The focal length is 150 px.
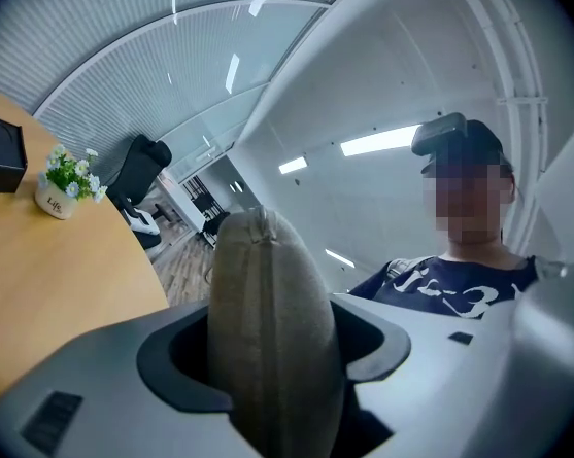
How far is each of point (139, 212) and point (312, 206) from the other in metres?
4.49

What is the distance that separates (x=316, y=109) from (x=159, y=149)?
8.616 feet

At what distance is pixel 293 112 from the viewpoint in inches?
107.80

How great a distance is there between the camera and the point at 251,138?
4164mm

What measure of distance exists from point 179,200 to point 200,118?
96.1cm

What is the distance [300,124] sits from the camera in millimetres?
2881

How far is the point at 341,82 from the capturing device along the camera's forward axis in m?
1.70

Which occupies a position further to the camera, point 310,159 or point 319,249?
point 319,249

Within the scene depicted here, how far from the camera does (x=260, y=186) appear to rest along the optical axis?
16.631ft

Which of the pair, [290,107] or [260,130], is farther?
[260,130]

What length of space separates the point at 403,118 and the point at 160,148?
9.458ft

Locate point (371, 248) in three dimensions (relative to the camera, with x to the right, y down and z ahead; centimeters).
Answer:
(248.7, 58.8, 430.8)

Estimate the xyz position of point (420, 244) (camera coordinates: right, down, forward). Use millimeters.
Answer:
(2903, 358, 2827)

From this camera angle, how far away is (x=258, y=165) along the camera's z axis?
4.88m

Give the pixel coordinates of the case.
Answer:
(271,312)

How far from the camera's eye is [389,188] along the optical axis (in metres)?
2.64

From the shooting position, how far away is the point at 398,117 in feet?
5.37

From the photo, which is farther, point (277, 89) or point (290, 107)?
point (290, 107)
